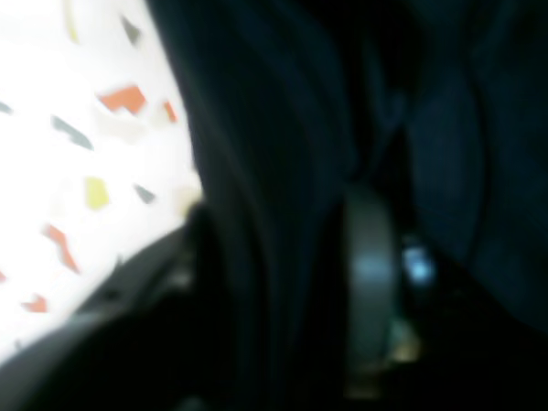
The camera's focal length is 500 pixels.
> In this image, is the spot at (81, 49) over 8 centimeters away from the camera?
yes
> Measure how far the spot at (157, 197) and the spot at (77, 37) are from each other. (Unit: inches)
2.1 inches
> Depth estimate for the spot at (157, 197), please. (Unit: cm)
16.5 centimeters
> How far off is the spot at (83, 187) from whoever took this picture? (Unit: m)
0.173 meters
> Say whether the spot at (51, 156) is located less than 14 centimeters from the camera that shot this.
no
